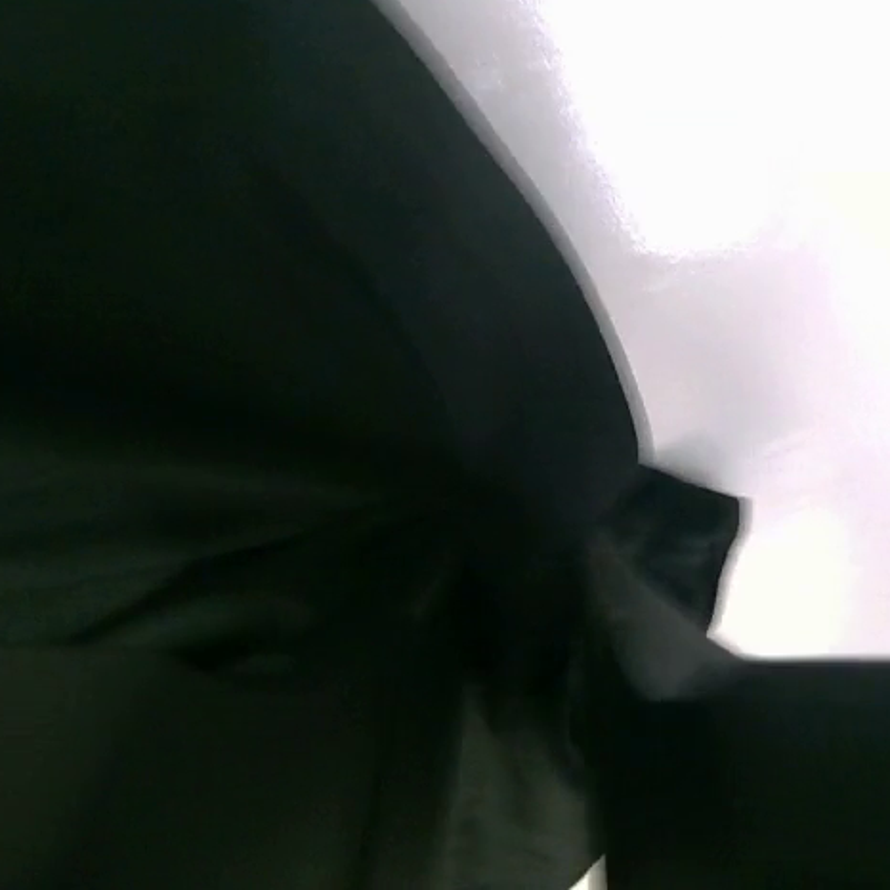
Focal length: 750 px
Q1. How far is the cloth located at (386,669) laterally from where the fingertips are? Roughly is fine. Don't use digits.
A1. Left: eleven millimetres

